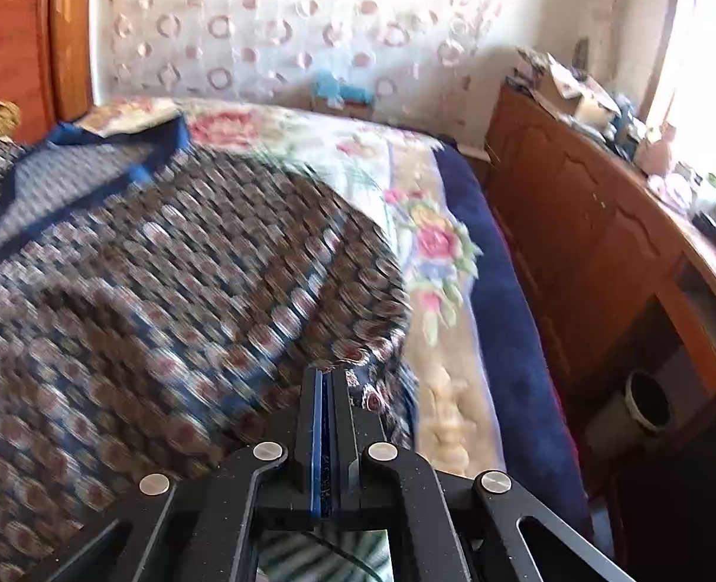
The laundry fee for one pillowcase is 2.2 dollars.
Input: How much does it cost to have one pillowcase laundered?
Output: 2.2 dollars
Input: How much farther from the viewer is the surface at (406, 39) than the surface at (560, 149)? Answer in a sentence.
Output: The front-to-back separation from the surface at (560, 149) back to the surface at (406, 39) is 0.32m.
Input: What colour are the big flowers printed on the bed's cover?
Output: The big printed flowers are pink.
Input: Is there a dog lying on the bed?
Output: No, there is no dog on the bed.
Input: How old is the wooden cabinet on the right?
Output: Can't tell from the photo.
Input: Compute the norm of the vector from the surface at (74, 52) to the surface at (560, 149). Answer in a sentence.
Output: A straight line from the surface at (74, 52) to the surface at (560, 149) would be 2.50m long.
